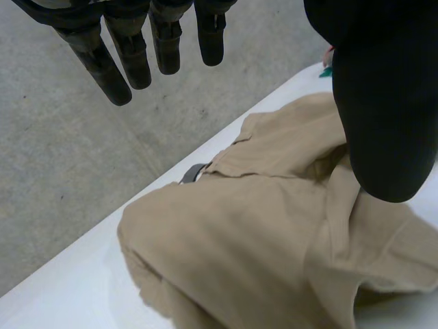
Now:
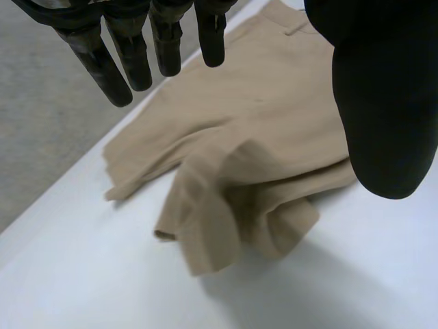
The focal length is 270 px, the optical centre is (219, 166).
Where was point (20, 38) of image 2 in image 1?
[38, 134]
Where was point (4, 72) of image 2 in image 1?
[16, 161]
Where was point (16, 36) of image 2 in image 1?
[35, 133]
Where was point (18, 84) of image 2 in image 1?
[25, 172]
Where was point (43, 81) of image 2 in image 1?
[49, 170]
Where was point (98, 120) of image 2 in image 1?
[94, 209]
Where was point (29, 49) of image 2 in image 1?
[43, 143]
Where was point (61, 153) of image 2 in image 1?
[51, 239]
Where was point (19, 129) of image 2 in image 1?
[15, 214]
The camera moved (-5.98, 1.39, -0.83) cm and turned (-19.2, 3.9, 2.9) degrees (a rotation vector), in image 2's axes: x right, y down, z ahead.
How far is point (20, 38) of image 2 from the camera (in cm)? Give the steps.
Match in image 1: (38, 134)
Lens distortion: small
Without the rotation = (38, 134) rotated by (19.2, -3.9, -2.9) degrees = (-15, 42)
Parallax in x = -15 - 20 = -35 px
Pixels from centre = -15 - 219 = -234 px
Depth = (focal length · move right - pixels from centre · move ahead) / parallax = (270 · (-5.98) - (-234) · (-0.83)) / (-35) = (-1614.6 - 194.22) / (-35) = -1808.82 / (-35) = 51.7 cm
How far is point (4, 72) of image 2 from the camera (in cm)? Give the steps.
Match in image 1: (16, 161)
Lens distortion: small
Without the rotation = (16, 161) rotated by (19.2, -3.9, -2.9) degrees = (-31, 76)
Parallax in x = -31 - 4 = -35 px
Pixels from centre = -31 - 219 = -250 px
Depth = (focal length · move right - pixels from centre · move ahead) / parallax = (270 · (-5.98) - (-250) · (-0.83)) / (-35) = (-1614.6 - 207.5) / (-35) = -1822.1 / (-35) = 52.1 cm
